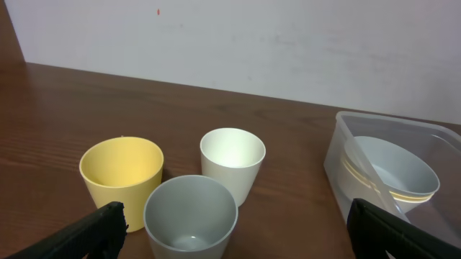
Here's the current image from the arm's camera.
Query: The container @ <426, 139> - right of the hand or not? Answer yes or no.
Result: yes
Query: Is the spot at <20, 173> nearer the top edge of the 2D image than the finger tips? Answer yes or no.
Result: yes
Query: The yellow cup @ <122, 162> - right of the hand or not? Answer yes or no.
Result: no
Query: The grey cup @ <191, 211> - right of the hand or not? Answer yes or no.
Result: no
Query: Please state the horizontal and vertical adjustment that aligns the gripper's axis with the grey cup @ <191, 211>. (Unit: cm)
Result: 4.3 cm to the left; 11.0 cm down
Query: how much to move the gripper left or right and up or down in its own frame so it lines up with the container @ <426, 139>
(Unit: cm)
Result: 30.0 cm to the right; 9.9 cm down
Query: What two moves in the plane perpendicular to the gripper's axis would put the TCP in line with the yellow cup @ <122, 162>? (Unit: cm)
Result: 12.7 cm to the left; 8.0 cm down
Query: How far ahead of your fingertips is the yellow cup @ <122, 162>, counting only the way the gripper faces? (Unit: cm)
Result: about 15.4 cm
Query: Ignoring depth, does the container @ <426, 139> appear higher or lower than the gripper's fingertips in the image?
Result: higher
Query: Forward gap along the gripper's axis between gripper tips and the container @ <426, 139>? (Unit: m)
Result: about 0.245 m
